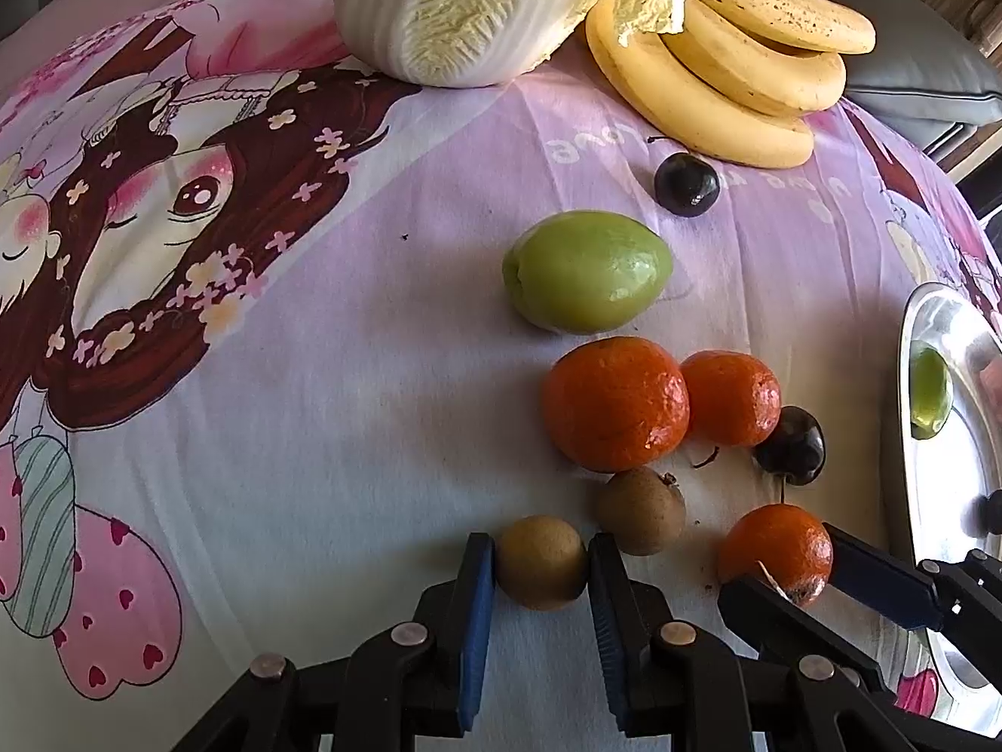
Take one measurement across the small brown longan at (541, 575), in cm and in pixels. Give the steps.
Physical size ≈ 2.5 cm
Edges: (541, 515), (541, 610)
Size in pixels = 610 - 515 = 95 px
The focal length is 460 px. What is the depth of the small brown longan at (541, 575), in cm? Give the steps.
Distance from the camera = focal length × physical size / size in pixels = 460 × 2.5 / 95 = 12.1 cm
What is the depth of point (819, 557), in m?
0.119
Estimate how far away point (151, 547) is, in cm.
10.0
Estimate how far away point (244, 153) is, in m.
0.136
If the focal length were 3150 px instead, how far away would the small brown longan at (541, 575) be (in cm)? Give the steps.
Distance from the camera = focal length × physical size / size in pixels = 3150 × 2.5 / 95 = 82.9 cm
